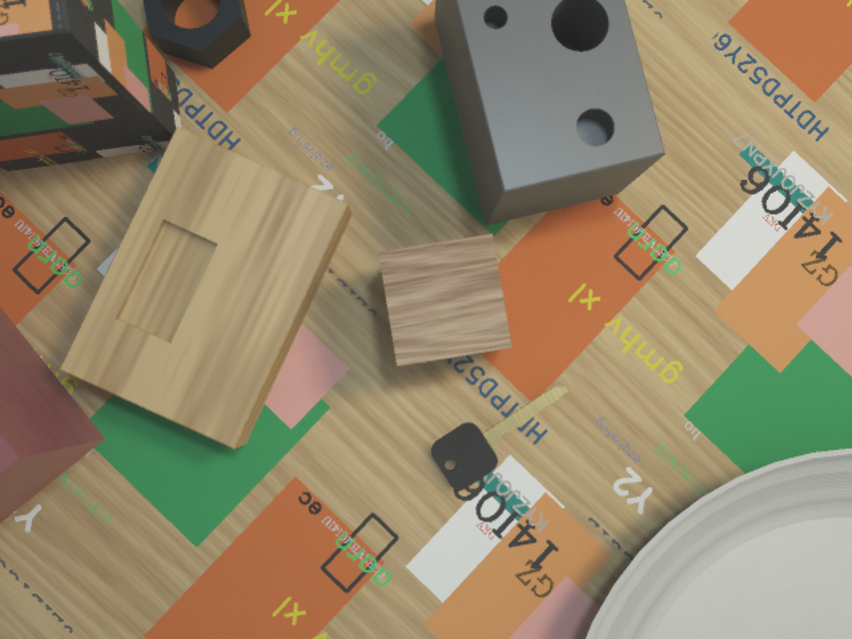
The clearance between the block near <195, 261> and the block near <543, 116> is 46 millimetres.
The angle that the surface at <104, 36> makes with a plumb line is 0 degrees.
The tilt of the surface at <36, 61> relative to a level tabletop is 90 degrees.
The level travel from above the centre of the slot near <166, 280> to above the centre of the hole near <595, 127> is 142 millimetres.
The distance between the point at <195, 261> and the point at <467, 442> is 112 millimetres.
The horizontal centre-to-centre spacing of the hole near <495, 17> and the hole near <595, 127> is 44 millimetres.
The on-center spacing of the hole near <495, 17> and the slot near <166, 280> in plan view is 130 millimetres.
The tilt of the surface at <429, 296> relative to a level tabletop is 0 degrees.
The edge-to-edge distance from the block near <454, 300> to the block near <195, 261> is 18 millimetres.
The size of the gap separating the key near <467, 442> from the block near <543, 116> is 62 millimetres.
